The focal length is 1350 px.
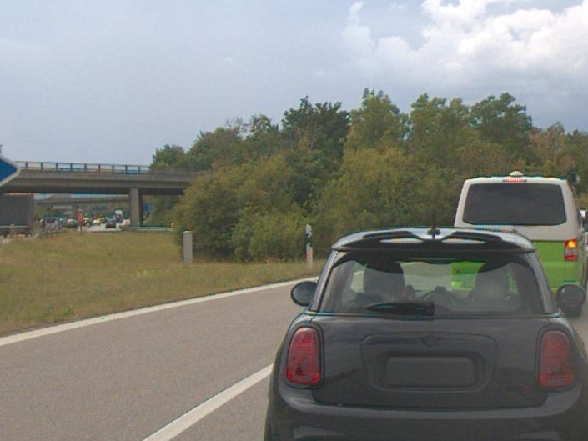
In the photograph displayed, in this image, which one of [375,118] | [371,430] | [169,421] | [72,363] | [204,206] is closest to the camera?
[371,430]

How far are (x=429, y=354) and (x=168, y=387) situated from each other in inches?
218

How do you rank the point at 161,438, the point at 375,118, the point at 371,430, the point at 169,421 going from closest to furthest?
the point at 371,430, the point at 161,438, the point at 169,421, the point at 375,118

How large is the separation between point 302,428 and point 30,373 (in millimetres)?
6749

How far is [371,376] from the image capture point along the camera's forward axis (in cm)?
663

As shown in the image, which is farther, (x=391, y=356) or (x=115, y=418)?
(x=115, y=418)

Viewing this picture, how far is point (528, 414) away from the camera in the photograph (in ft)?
21.2

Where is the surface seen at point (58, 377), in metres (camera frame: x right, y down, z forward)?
(-2.12, 1.36, 12.53)

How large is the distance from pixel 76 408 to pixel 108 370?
2.38 metres

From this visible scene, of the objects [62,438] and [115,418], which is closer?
[62,438]

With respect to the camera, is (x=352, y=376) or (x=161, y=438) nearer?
(x=352, y=376)

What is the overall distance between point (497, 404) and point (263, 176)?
60301 mm

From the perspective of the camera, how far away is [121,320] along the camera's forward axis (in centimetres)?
1879

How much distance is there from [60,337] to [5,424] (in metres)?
6.37

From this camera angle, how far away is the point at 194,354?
14.5 meters

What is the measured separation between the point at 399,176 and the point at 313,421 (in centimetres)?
5077

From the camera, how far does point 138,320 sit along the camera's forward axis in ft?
61.3

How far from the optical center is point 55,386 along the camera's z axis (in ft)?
39.3

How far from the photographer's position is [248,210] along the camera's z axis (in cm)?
5477

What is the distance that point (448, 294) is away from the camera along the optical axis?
8592mm

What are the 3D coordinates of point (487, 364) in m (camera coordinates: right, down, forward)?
(0.95, 0.67, 6.55)

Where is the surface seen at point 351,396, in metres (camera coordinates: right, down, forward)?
(0.28, 0.82, 6.59)

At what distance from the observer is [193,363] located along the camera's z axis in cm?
1362
